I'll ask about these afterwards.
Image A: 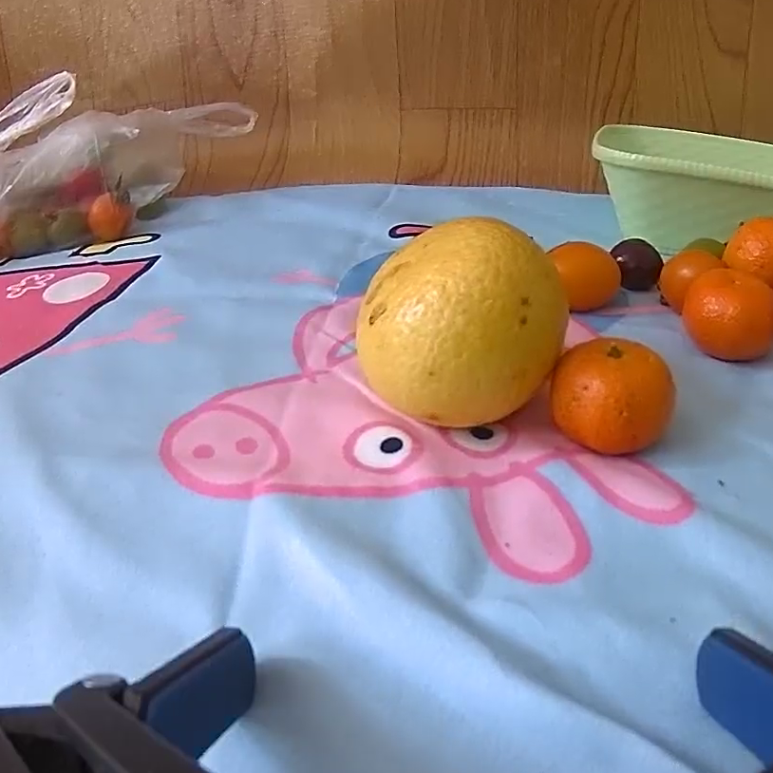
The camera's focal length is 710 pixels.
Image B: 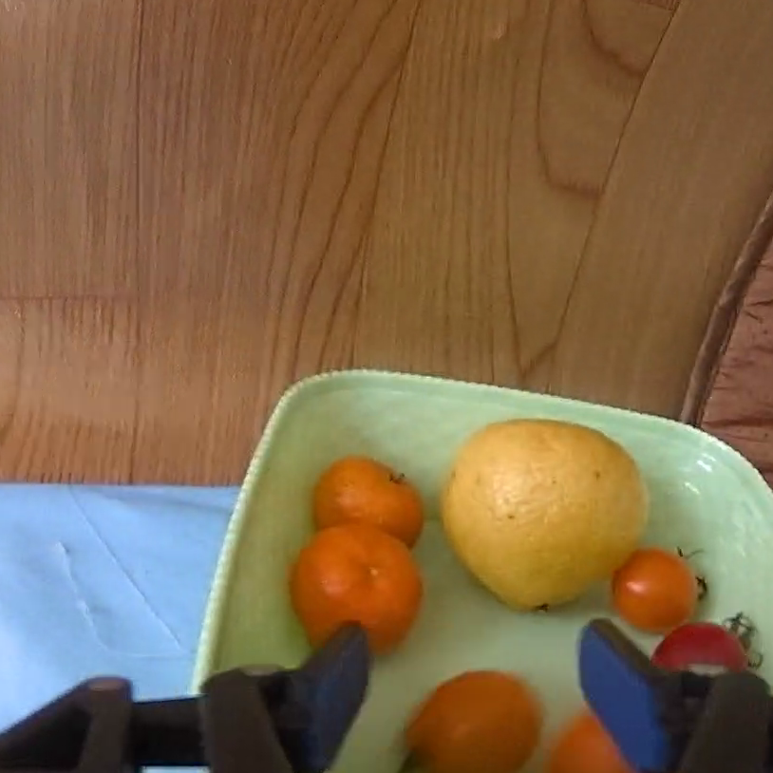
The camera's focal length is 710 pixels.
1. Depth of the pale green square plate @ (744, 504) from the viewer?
9.5 inches
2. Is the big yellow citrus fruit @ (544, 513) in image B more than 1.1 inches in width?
yes
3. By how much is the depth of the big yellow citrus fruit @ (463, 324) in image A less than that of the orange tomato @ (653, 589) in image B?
1.5 inches
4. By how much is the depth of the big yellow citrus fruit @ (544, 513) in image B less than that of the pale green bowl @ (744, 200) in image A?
4.5 inches
